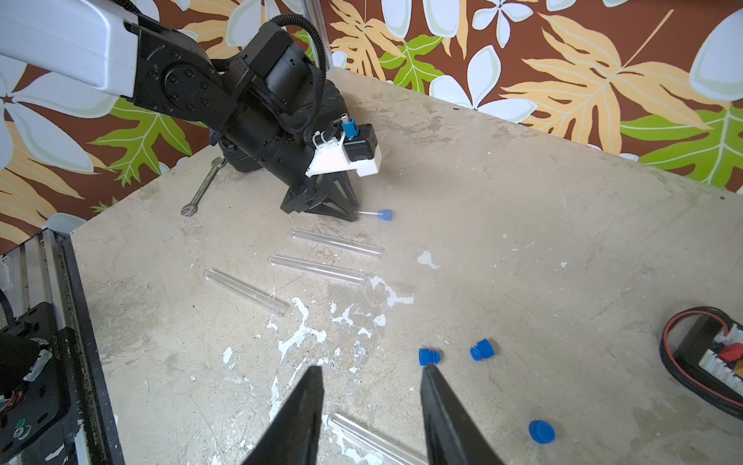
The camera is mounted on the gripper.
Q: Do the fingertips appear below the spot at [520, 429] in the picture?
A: no
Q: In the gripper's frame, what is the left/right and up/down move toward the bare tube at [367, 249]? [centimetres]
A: left by 0.6 and down by 9.9
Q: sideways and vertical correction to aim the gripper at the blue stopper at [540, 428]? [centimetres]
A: right by 14.6 and down by 15.5
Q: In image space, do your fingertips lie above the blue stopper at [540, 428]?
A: yes
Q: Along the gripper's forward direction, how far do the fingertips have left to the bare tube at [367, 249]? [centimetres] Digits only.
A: 25.9
